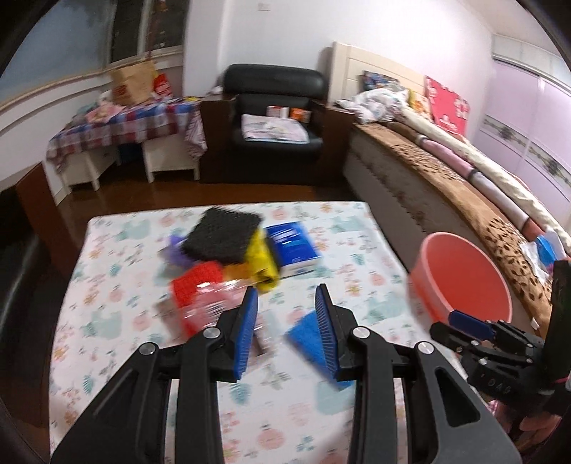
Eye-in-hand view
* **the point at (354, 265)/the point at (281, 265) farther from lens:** point at (354, 265)
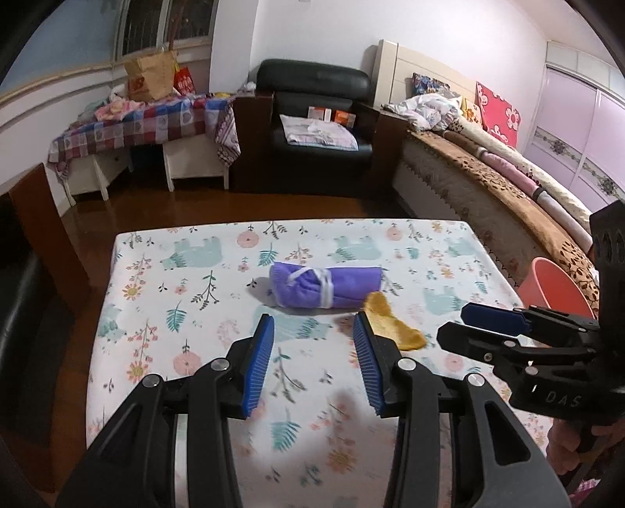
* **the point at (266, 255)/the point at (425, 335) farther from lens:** point at (266, 255)
